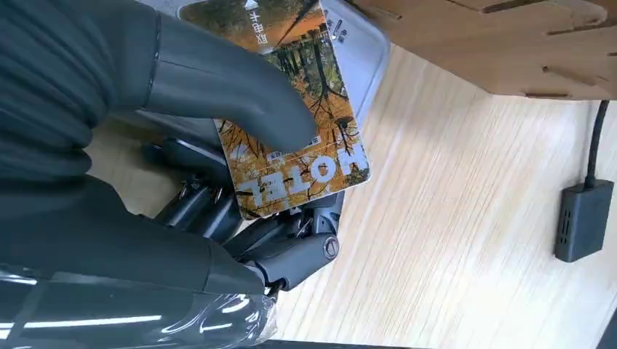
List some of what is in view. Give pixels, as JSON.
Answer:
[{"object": "card", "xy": [332, 120]}]

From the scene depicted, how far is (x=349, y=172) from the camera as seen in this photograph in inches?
4.68

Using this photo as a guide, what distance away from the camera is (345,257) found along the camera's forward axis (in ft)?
0.658

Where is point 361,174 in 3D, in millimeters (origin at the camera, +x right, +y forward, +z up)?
(20, 119, 1)

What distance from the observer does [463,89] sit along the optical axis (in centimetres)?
20.4

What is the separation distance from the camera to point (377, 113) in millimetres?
182

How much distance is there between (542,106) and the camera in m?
0.240

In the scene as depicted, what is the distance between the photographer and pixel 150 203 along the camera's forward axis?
0.534 ft

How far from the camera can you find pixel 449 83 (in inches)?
7.81

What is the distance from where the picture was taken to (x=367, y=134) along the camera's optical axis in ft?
0.601
